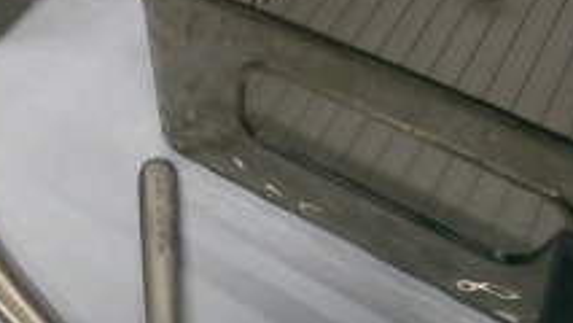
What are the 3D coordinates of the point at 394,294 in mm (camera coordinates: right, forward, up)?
(32, 184, -41)

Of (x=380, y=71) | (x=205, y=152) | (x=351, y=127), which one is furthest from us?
(x=351, y=127)

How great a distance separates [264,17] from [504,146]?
0.058 m

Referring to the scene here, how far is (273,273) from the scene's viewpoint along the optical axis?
0.184 meters

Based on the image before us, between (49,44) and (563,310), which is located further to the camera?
(49,44)

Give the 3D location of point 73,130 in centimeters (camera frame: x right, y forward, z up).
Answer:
(-7.8, 20.8, 1.2)

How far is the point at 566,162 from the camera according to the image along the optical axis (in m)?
0.125

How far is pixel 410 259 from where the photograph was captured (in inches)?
7.08

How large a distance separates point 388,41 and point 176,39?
109 millimetres

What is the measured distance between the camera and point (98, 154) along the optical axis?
20.3 centimetres

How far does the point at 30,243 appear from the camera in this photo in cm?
18.1

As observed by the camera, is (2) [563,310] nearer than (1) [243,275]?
Yes

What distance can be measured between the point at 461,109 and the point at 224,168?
0.088 meters

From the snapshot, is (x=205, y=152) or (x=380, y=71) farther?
(x=205, y=152)

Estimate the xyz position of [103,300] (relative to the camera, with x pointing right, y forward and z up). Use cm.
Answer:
(-5.7, 17.3, -4.3)

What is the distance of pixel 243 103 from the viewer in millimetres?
164

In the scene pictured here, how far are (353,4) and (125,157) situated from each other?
0.372ft

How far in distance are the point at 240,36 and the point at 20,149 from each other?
10.6 centimetres

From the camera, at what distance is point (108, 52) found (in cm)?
23.1

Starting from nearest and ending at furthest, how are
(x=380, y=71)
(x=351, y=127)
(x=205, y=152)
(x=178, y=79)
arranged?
(x=380, y=71), (x=178, y=79), (x=205, y=152), (x=351, y=127)

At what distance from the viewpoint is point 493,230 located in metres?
0.197

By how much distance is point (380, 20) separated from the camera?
24.6 cm

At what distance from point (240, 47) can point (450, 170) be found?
9.6cm
